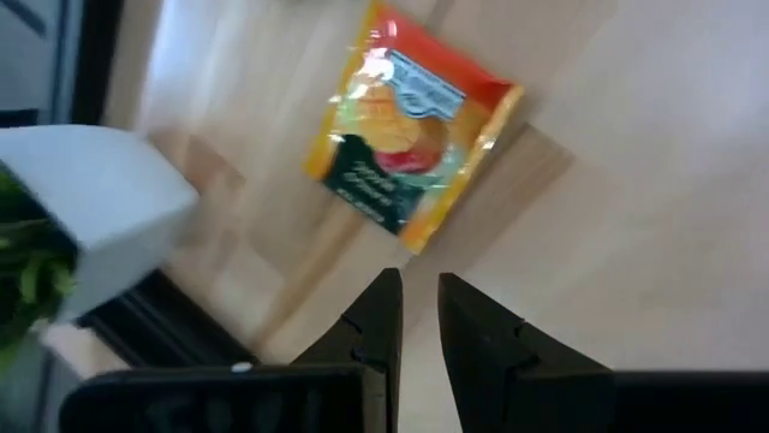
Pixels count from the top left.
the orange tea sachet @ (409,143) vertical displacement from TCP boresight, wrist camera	2.7 centimeters up
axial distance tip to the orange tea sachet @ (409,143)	8.8 centimeters
